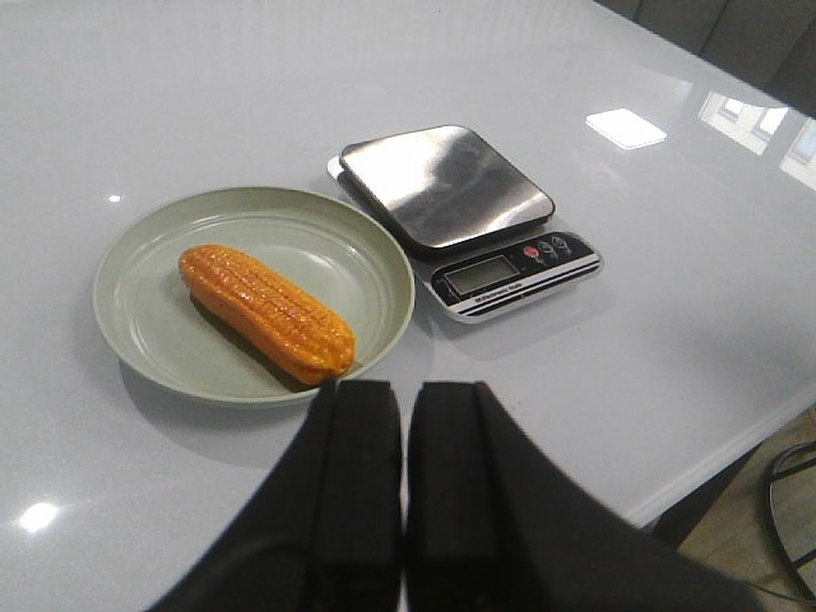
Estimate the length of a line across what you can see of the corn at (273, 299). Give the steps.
True size: about 4.3 cm
Opposite edges: (246, 337), (289, 279)
Apparent size = sqrt((289 - 246)^2 + (337 - 279)^2) = 72 px
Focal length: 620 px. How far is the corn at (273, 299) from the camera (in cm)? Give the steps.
Distance from the camera = focal length * true size / apparent size = 620 * 4.3 / 72 = 37.0 cm
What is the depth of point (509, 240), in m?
0.48
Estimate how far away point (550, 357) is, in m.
0.43
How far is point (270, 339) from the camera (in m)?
0.36
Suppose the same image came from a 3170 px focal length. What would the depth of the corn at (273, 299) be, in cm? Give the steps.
Distance from the camera = focal length * true size / apparent size = 3170 * 4.3 / 72 = 189.3 cm
